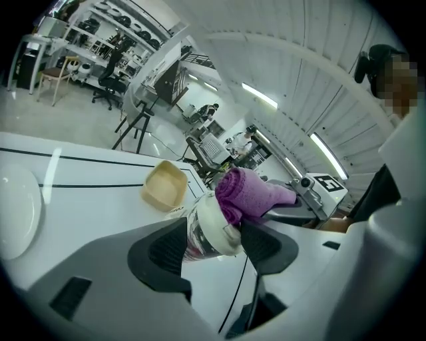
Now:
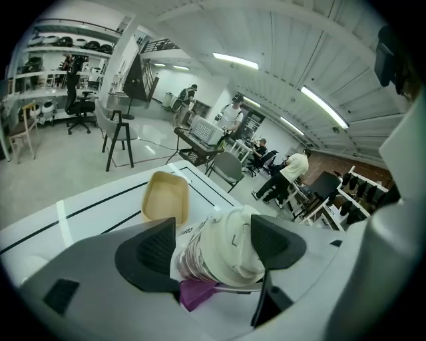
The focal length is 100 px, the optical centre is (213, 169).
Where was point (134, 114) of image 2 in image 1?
[155, 111]
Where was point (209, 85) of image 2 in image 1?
[229, 111]
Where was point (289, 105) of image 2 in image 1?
[296, 148]
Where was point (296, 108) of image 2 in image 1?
[302, 152]
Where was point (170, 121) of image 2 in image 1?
[184, 130]
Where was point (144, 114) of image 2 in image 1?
[163, 115]
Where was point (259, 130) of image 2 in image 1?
[263, 165]
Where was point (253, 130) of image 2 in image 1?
[257, 163]
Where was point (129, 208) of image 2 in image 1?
[132, 178]
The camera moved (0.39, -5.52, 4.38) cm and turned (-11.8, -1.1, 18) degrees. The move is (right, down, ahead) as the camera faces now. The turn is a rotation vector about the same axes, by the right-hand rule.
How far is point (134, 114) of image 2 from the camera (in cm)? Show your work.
Match in image 1: (155, 111)
Lens distortion: too large to triangulate
Depth ≈ 266.0 cm
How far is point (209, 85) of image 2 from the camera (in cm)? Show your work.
Match in image 1: (229, 111)
Lens distortion: too large to triangulate
Depth ≈ 376.7 cm
